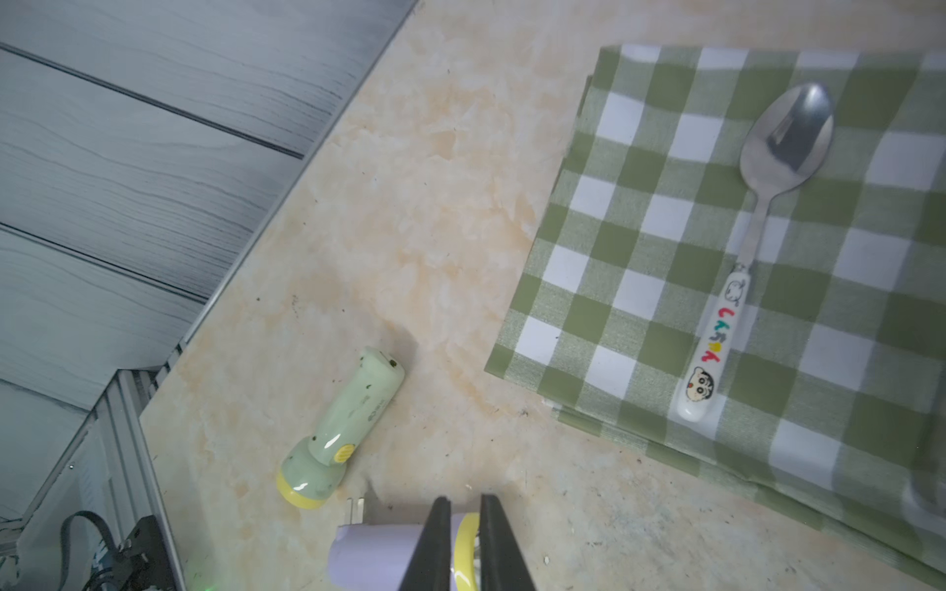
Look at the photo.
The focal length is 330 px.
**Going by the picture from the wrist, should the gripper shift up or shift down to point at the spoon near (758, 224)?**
up

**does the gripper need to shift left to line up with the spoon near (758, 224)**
no

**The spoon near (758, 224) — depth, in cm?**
18.4 cm

